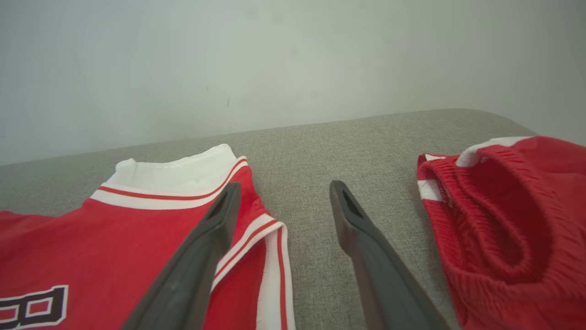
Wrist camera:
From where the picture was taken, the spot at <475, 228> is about 11cm away.
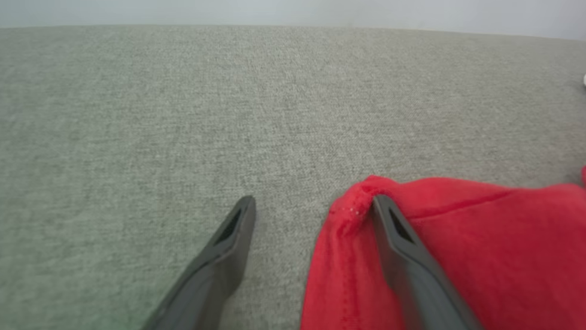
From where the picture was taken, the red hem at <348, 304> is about 8cm away.
